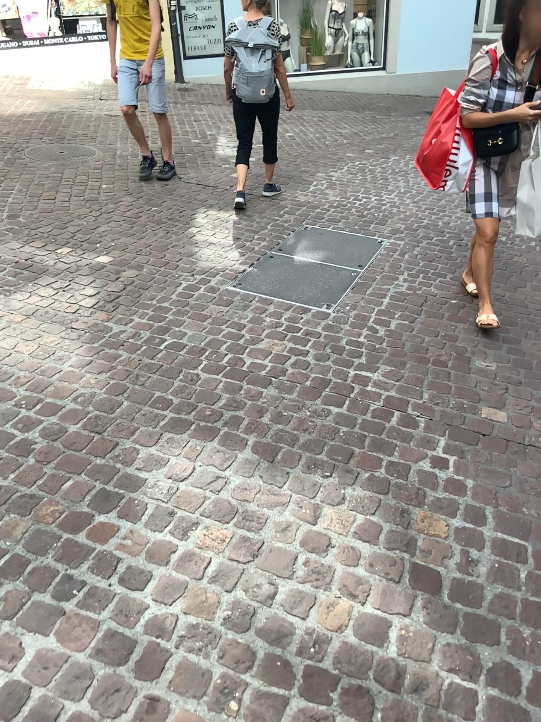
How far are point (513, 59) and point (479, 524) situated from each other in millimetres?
2140

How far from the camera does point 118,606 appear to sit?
1620 millimetres

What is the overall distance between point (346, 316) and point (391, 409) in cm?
85

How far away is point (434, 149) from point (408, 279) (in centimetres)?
84

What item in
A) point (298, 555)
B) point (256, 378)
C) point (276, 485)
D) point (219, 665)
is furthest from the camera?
point (256, 378)

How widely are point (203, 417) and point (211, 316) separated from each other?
0.88 meters

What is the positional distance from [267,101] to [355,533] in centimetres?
355

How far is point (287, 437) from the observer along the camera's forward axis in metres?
2.29

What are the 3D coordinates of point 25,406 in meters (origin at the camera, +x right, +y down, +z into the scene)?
(-0.96, 0.21, 2.36)

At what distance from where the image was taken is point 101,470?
6.78 feet

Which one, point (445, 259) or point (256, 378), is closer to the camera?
point (256, 378)

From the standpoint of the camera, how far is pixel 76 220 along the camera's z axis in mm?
4242

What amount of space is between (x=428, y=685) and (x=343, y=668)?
0.21 metres

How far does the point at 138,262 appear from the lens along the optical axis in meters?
3.66

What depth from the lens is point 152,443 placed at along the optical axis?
221 centimetres

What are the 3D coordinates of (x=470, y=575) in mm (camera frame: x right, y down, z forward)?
(590, 650, 1757)

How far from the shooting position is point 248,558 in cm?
178

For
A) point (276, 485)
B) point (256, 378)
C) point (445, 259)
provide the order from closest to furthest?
point (276, 485), point (256, 378), point (445, 259)

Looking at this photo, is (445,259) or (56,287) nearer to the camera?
(56,287)

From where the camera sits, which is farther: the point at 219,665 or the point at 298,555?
the point at 298,555

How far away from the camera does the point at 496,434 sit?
2.36 metres

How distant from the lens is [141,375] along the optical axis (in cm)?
260

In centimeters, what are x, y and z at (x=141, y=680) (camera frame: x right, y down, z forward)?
(-31, 79, 145)
